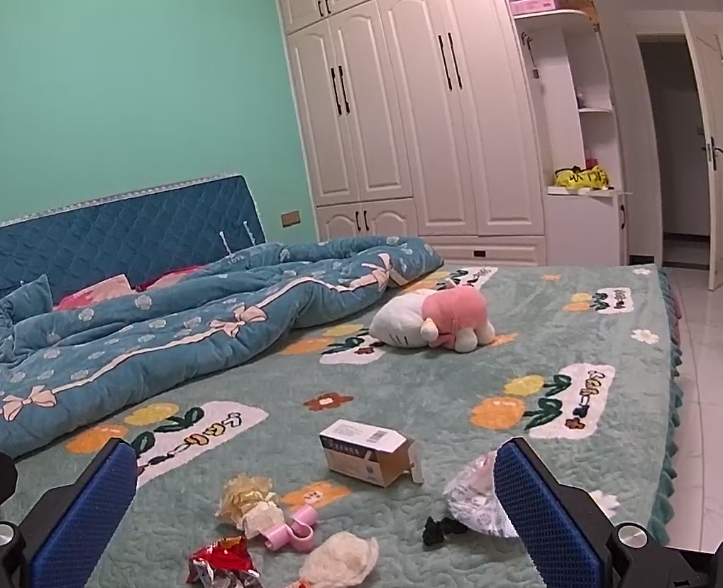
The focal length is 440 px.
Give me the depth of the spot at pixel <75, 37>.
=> 1.68 metres
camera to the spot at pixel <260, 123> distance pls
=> 2.71 metres
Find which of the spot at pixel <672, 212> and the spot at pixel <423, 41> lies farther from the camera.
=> the spot at pixel <672, 212>
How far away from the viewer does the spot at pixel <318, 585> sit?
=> 0.35 metres
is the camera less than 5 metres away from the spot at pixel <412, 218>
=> yes
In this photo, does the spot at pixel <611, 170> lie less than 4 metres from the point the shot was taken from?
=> yes
